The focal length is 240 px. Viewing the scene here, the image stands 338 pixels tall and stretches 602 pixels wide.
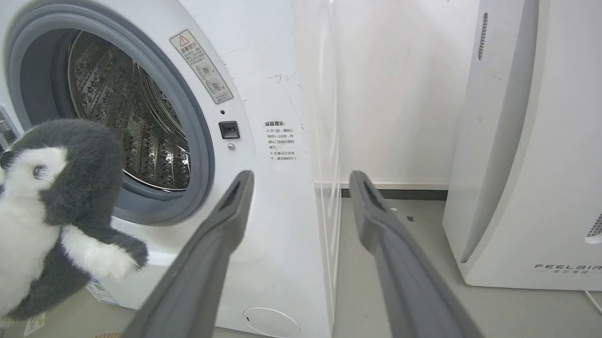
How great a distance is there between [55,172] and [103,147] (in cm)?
4.4

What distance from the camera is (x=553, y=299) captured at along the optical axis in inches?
20.40

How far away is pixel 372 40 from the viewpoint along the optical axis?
63.7 cm

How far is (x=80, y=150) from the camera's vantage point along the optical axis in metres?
0.223

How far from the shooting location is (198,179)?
33.7 cm

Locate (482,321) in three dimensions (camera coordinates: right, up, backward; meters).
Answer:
(0.383, -0.324, -0.507)

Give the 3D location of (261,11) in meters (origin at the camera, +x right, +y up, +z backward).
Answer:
(-0.034, 0.136, -0.202)

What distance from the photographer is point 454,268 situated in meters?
0.622

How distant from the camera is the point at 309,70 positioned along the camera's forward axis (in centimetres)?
25.0

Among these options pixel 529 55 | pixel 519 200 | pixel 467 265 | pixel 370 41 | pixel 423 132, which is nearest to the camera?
pixel 529 55

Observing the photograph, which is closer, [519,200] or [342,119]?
[519,200]

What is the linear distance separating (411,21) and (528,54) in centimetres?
34.3

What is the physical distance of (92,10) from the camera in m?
0.249

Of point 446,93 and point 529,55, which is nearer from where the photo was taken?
point 529,55

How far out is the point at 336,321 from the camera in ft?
1.792

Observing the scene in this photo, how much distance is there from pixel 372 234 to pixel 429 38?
70.5cm

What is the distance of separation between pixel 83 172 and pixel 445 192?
3.014 feet
